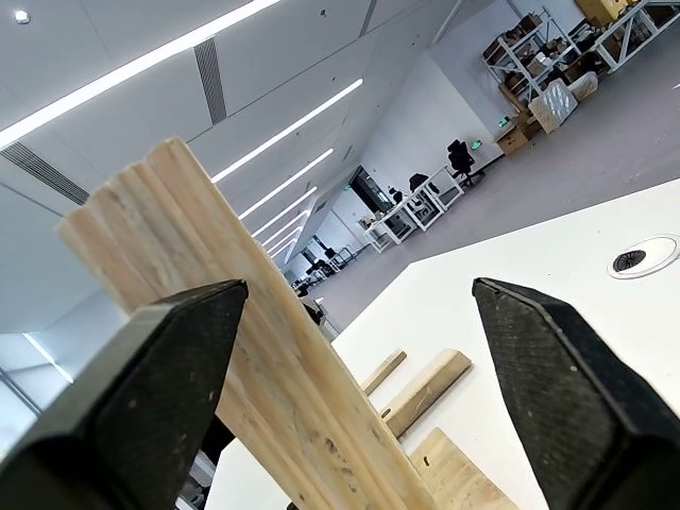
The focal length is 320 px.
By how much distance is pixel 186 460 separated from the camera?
0.069m

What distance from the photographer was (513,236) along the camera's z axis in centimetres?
49.6

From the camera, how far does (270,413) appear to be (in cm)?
11.4

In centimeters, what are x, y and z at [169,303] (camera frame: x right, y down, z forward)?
(-3.9, 0.7, 7.1)

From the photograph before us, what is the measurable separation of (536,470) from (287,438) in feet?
0.260

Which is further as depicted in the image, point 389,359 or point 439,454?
point 389,359

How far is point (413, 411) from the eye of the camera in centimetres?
32.9

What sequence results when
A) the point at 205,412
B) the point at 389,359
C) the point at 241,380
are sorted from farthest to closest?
the point at 389,359 → the point at 241,380 → the point at 205,412

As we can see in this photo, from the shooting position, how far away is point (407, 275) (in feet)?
2.574

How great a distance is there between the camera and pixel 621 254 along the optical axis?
0.298 meters

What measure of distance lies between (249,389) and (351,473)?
0.049 metres

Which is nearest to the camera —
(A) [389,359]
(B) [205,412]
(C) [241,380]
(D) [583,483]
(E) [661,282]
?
(D) [583,483]

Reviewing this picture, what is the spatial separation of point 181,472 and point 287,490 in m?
0.068

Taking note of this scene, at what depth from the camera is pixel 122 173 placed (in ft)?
0.334

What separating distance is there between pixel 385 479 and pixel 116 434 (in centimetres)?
9.9

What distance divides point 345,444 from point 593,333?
0.090m

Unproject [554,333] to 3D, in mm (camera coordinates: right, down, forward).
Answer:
(39, 12, 62)

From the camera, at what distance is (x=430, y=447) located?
0.258 m

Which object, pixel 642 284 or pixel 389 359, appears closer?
pixel 642 284

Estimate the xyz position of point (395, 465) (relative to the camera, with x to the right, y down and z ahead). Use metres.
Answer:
(0.017, 0.071, 0.119)

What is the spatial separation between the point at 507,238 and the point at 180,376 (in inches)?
20.79

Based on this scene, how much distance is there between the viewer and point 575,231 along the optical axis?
1.254 ft

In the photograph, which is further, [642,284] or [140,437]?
[642,284]
